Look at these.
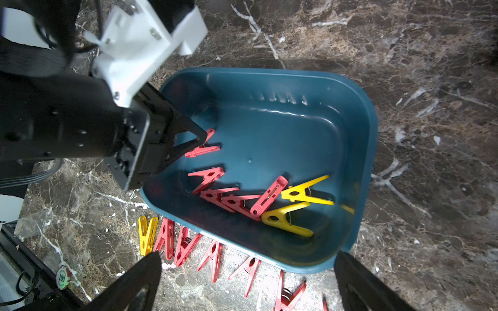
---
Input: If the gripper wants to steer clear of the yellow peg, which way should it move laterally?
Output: Right
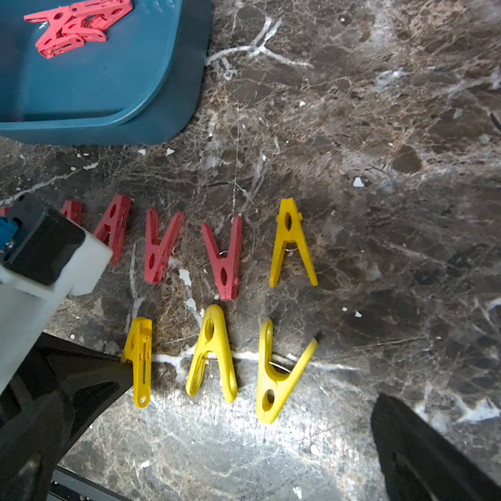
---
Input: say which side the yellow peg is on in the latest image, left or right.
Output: Left
